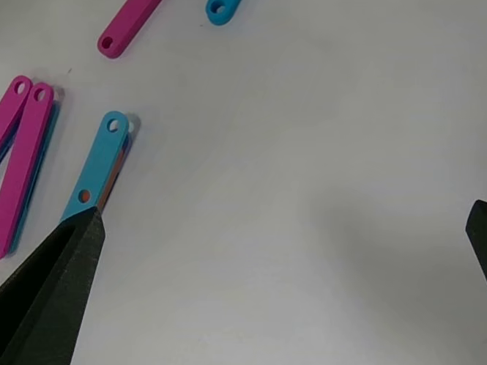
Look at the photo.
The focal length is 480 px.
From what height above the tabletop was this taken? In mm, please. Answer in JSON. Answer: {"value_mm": 268}
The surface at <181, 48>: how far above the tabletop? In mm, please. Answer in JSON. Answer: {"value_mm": 0}
